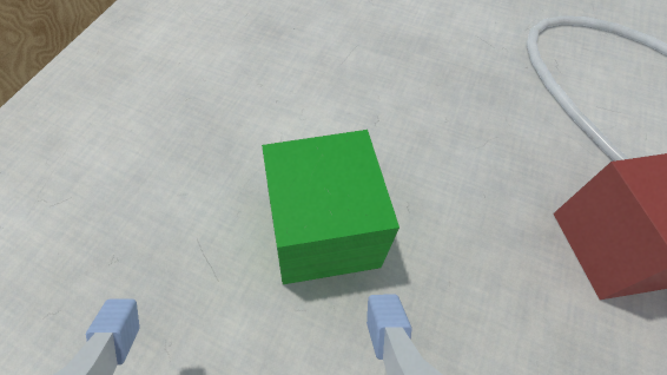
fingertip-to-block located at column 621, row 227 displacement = 15cm to the right; 1cm up; 4cm forward
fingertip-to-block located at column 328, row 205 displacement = 3cm to the right; 2cm up; 4cm forward
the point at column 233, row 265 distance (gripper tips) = 7cm
